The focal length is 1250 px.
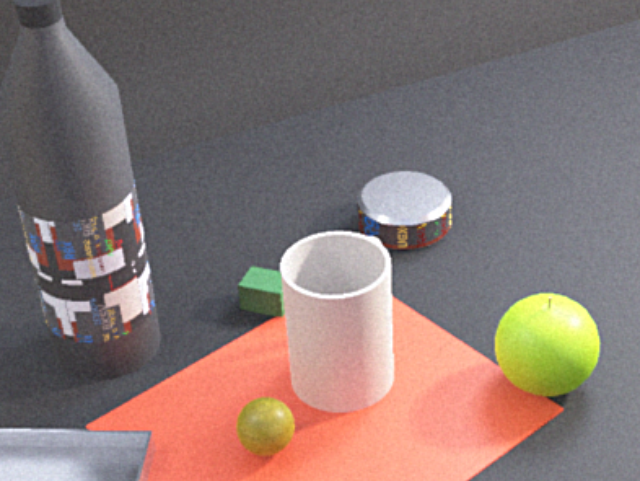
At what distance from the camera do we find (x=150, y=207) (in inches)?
47.16

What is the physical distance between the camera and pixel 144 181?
1.236 metres

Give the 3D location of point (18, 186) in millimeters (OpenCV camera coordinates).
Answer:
(-218, -39, 910)

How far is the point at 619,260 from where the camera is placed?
109.1cm

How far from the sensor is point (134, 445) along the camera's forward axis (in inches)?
36.66

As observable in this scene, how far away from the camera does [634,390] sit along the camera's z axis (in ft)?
3.140

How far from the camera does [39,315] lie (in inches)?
42.28

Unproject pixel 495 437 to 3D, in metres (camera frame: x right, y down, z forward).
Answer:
(0.131, 0.146, 0.923)

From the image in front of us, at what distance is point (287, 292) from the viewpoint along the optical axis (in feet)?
2.997

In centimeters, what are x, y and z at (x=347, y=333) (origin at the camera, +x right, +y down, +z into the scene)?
(2.0, 6.8, 90.8)

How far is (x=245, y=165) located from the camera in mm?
1250

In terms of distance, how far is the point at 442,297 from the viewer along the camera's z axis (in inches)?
41.84
